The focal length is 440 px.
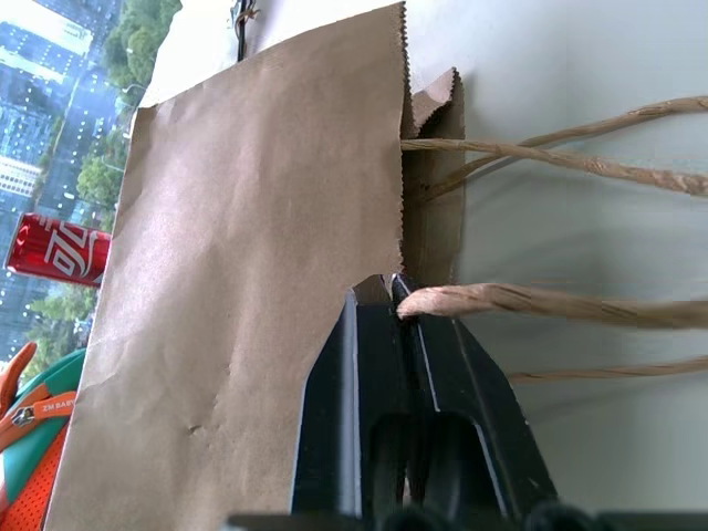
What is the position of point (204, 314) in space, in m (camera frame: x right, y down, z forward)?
(-0.050, 0.014, 0.149)

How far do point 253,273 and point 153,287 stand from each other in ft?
0.169

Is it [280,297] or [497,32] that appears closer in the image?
[280,297]

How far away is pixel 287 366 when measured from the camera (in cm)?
12.7

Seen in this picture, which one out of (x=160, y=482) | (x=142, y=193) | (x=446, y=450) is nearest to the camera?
(x=446, y=450)

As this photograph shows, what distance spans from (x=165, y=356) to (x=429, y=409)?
4.69 inches

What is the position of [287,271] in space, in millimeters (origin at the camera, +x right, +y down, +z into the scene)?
(-20, -1, 135)

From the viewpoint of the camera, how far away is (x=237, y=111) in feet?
0.558

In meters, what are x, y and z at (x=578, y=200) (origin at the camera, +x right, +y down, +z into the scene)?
(0.069, -0.022, 0.133)

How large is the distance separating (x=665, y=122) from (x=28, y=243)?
42.0 cm

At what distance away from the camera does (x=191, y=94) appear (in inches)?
7.56

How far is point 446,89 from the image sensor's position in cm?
18.4

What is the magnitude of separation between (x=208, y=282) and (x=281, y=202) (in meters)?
0.038

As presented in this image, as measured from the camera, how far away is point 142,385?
155 mm

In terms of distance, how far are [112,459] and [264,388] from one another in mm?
68

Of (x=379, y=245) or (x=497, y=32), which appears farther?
(x=497, y=32)

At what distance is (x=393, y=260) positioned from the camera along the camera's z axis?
120 mm

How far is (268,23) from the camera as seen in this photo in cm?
38.2

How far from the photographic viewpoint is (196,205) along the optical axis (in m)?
0.171

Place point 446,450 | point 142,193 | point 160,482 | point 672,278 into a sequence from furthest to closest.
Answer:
point 142,193 > point 160,482 > point 672,278 > point 446,450

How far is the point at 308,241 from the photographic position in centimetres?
13.5

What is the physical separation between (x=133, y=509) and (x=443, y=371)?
13.0 cm

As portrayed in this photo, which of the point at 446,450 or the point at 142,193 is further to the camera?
the point at 142,193
